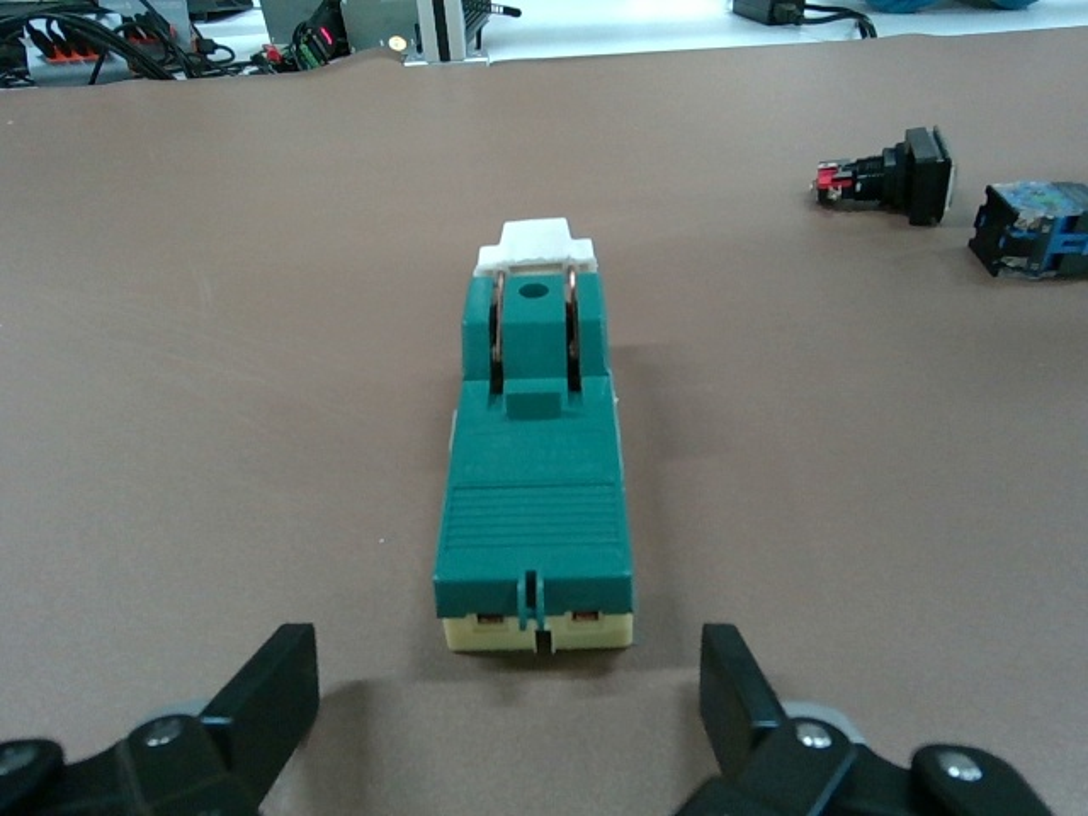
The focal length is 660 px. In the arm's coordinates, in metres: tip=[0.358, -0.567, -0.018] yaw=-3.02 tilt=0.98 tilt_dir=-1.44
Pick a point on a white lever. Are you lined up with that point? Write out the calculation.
White lever: at (536, 249)
Going straight down, the gripper lands at: (508, 664)
Gap right in the picture ≈ 0.011 m
Gap up in the picture ≈ 0.113 m
Picture right, in the arm's axes = (cos(yaw), sin(yaw)) = (cos(-3.02), sin(-3.02)) = (-0.993, -0.121)
Picture up, in the arm's axes = (-sin(yaw), cos(yaw)) = (0.121, -0.993)
Move = gap right × picture right + gap up × picture up = 0.011 × (-0.993, -0.121) + 0.113 × (0.121, -0.993) = (0.003, -0.114) m
New position = tip + move = (0.358, -0.567) + (0.003, -0.114) = (0.361, -0.681) m
Distance to move = √(0.003² + (-0.114)²) = 0.114 m
Lined up (within 0.02 m)? 0.114 ≥ 0.02, so no
